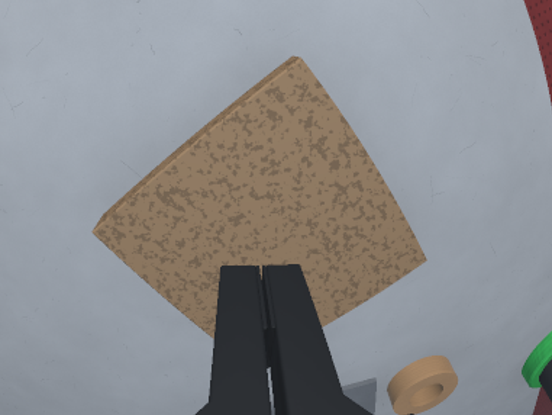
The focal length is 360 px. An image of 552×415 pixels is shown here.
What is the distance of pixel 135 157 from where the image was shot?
0.524 feet

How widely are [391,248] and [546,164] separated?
134 millimetres

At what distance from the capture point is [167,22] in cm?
13.5

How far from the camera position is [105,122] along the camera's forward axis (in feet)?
0.492

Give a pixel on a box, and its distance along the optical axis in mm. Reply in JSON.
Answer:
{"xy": [265, 205], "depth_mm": 156}

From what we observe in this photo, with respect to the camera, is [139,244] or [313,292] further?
[313,292]

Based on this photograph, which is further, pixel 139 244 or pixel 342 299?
pixel 342 299

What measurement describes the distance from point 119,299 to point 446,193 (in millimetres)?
204

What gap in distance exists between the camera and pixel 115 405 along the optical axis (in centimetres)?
24.8

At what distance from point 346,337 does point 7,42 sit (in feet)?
0.878

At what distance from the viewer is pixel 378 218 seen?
16.6 centimetres

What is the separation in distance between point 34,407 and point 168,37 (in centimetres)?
34.7

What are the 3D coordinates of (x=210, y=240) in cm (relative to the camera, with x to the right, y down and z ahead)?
(-3.0, 1.5, 16.1)

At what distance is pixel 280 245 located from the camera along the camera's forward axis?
0.166m

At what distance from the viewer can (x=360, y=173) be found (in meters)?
0.155

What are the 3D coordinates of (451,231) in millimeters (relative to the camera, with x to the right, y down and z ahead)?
(109, 14, 202)

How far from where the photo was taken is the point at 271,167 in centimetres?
14.9
